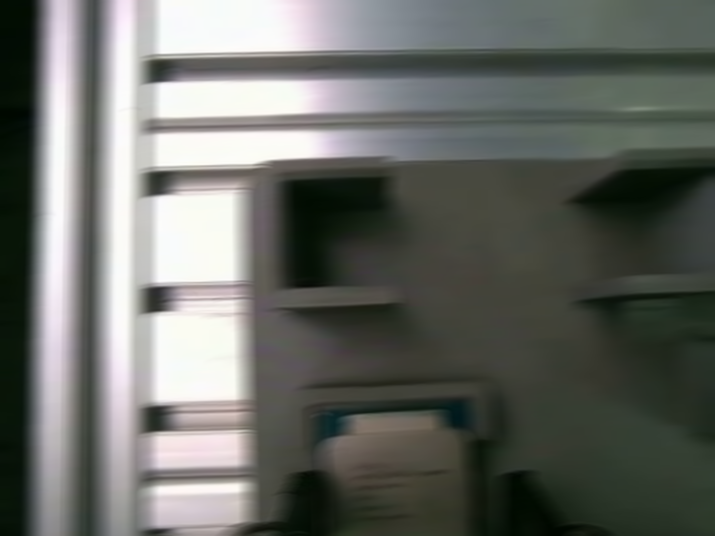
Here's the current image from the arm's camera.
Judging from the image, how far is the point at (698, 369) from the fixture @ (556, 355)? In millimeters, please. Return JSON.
{"result_mm": 44}
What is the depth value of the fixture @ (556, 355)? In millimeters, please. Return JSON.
{"result_mm": 170}
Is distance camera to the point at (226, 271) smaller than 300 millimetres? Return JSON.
{"result": true}
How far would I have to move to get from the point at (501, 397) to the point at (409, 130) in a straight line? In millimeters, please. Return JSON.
{"result_mm": 95}
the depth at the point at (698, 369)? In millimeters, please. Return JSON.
{"result_mm": 162}
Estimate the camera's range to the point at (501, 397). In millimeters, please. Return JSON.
{"result_mm": 170}
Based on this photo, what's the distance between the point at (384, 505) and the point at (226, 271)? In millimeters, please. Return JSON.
{"result_mm": 91}
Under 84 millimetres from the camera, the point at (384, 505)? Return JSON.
{"result": false}
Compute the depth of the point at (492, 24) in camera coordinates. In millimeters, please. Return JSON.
{"result_mm": 187}
